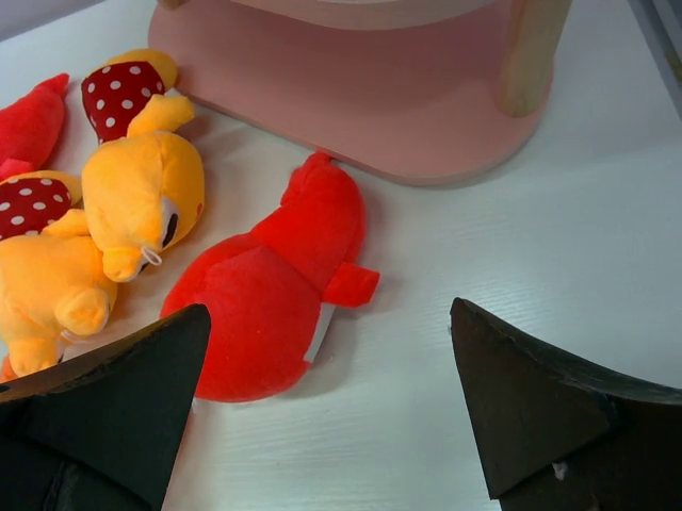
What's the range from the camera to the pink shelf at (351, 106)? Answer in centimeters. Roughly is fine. 34cm from the camera.
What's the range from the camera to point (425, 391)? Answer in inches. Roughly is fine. About 12in from the camera.
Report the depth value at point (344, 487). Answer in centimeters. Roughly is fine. Somewhere near 30cm.
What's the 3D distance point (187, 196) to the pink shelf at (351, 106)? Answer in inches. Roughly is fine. Close to 6in.
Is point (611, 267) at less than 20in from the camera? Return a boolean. True
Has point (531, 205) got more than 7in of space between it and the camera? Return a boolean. True
